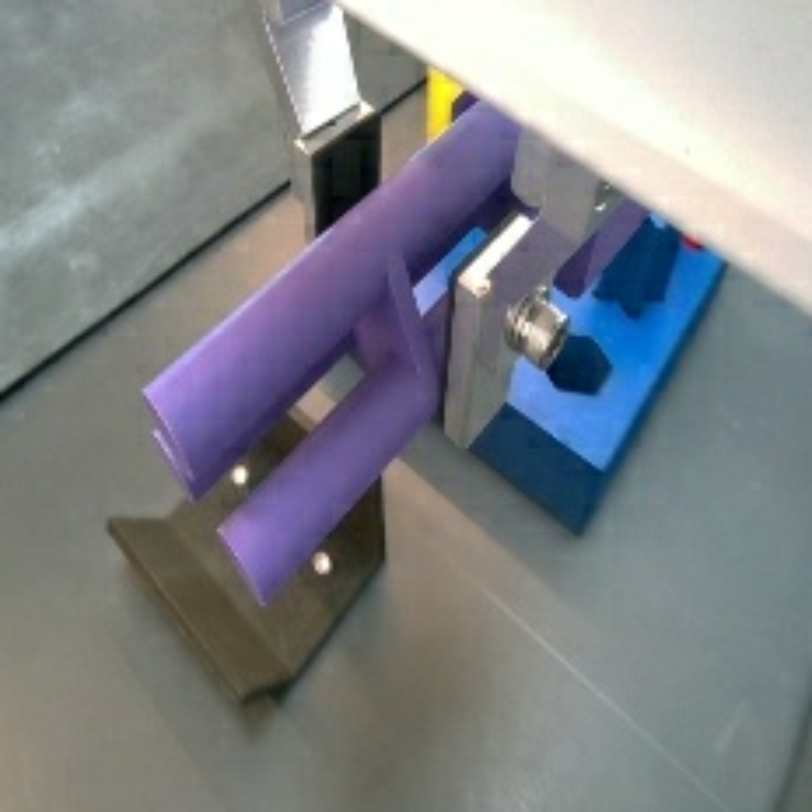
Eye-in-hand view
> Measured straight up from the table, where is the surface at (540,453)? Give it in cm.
3.4 cm
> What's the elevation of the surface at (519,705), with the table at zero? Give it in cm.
0.0 cm
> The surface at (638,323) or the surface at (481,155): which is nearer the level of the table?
the surface at (638,323)
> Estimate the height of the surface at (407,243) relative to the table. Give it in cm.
21.8 cm
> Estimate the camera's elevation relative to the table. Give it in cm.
28.6 cm
